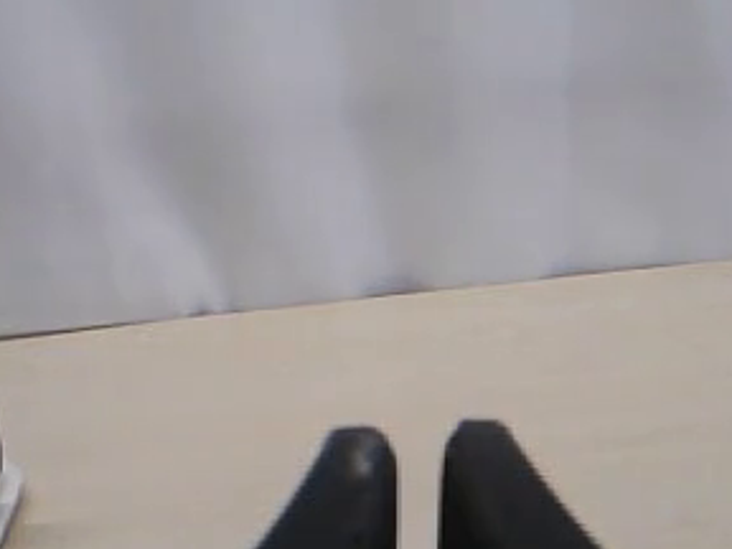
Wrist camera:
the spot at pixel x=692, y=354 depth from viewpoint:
0.623 m
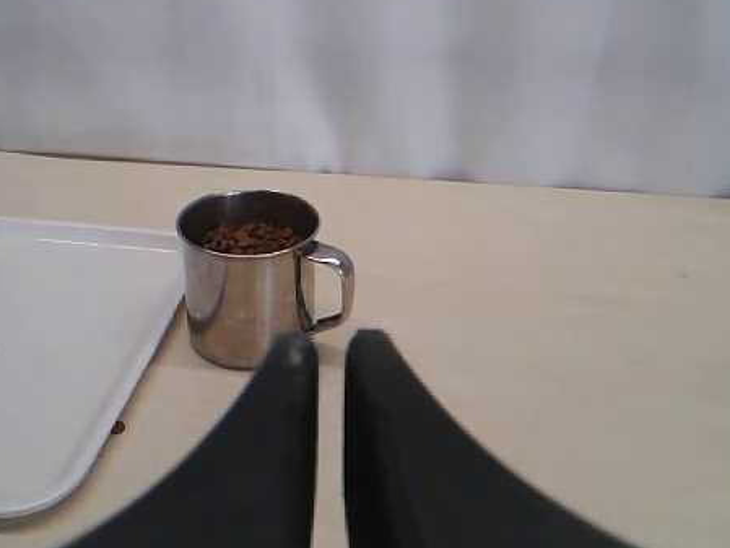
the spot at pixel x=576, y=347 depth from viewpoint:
0.515 m
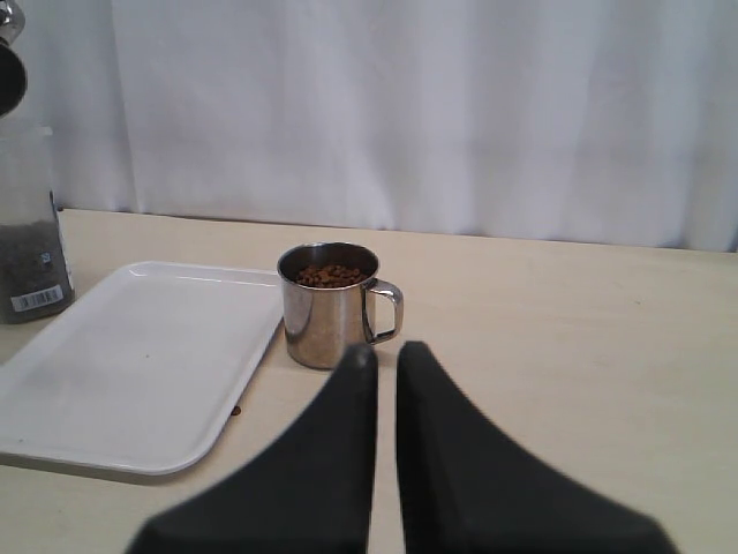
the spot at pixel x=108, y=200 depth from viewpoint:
0.782 m
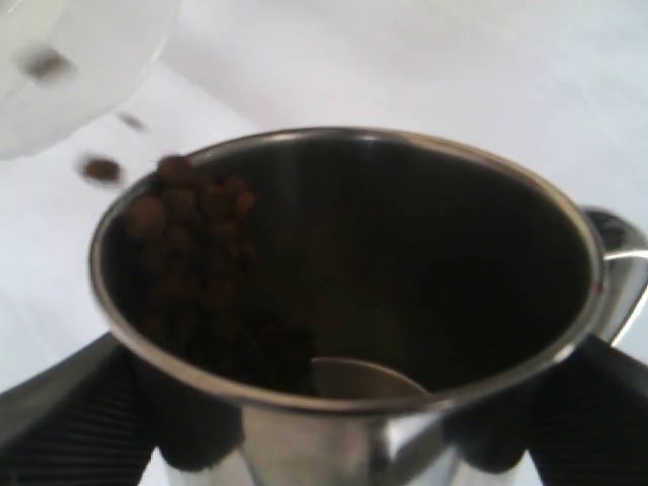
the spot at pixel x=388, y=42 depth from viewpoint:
0.349 m
